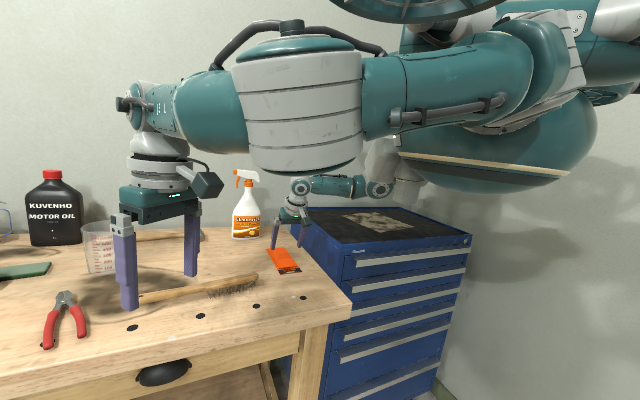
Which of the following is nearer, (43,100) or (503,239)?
(43,100)

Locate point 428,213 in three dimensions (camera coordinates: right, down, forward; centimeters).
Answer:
(62.8, 7.8, 143.3)

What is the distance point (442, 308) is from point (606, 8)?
1.053 meters

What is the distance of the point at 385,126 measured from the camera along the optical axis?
0.167m

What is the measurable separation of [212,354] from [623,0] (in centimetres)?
91.4

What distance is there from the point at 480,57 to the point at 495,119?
6.0 cm

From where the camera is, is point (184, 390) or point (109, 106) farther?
point (184, 390)

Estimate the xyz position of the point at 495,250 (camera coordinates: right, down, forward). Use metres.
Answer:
(0.786, 0.226, 1.109)

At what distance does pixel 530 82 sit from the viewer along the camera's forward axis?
0.202 meters

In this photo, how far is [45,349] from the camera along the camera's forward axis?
0.413 m

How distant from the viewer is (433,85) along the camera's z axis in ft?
0.553

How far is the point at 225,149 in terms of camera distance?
0.179 meters

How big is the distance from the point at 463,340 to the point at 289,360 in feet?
2.851

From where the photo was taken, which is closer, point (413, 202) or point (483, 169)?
point (483, 169)

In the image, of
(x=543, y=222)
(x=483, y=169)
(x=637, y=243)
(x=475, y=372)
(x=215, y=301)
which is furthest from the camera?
(x=475, y=372)

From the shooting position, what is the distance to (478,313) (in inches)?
46.16

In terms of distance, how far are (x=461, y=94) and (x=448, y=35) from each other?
0.290 metres

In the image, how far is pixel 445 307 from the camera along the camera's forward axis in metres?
1.083

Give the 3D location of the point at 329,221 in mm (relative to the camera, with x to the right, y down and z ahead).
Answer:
(41, 92, 1057)

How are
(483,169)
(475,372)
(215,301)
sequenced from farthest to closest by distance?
(475,372), (215,301), (483,169)

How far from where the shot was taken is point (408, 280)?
921mm

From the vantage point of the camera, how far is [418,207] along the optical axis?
1.499 meters

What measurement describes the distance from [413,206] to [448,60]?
145.2cm
